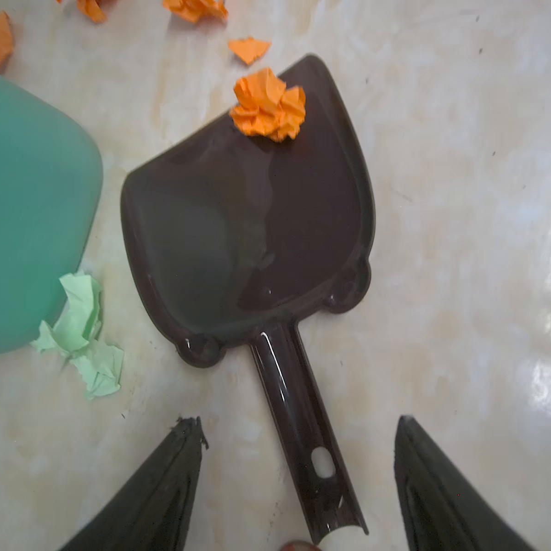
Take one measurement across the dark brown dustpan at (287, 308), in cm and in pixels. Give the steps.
True span ≈ 12.9 cm
Edges: (172, 341), (368, 285)
Apparent span = √((368 - 172)² + (341 - 285)²) = 204 px
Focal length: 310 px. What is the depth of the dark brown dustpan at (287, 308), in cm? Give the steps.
Depth = focal length · true span / apparent span = 310 · 12.9 / 204 = 19.6 cm
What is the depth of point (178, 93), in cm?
23.0
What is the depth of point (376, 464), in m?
0.166
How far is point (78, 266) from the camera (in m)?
0.249
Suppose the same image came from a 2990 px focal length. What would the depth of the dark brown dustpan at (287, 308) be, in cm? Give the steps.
Depth = focal length · true span / apparent span = 2990 · 12.9 / 204 = 189.1 cm
